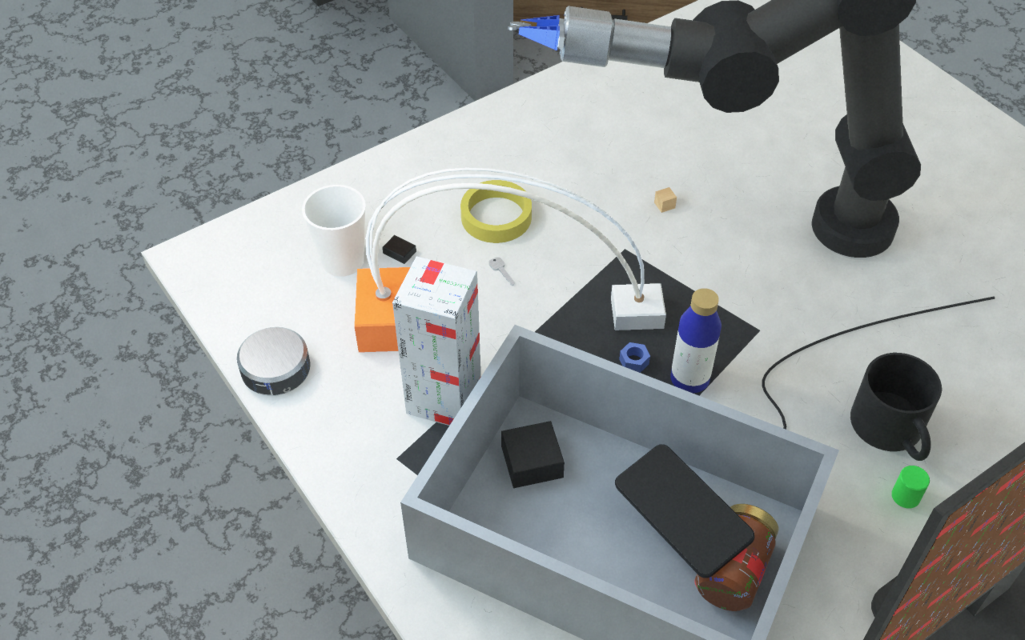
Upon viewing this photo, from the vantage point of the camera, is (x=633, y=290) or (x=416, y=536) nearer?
(x=416, y=536)

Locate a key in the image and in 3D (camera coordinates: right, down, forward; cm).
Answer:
(500, 267), at (-1.6, -6.9, 156.4)

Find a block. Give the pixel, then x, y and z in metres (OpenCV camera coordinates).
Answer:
[532, 454], at (0.023, 0.152, 1.339)

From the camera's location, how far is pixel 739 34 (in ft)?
4.166

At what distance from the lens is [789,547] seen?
117.3cm

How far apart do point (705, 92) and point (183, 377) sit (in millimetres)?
1453

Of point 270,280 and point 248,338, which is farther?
point 270,280

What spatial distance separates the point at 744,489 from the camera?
4.429 feet

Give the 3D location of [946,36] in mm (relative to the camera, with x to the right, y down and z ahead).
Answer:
(1127, -738, 3087)

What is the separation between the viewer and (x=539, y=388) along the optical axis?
1.400m

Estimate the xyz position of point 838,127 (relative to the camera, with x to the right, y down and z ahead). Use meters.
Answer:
(0.417, -0.246, 1.518)

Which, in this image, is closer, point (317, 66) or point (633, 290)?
point (633, 290)

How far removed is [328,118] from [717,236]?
4.987 feet

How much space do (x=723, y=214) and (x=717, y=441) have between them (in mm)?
427

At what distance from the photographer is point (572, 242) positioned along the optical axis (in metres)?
1.596

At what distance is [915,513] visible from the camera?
4.376 ft

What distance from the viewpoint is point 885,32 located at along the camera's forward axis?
1316mm

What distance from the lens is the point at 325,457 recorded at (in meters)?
1.382

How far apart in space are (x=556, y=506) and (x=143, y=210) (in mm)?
1681
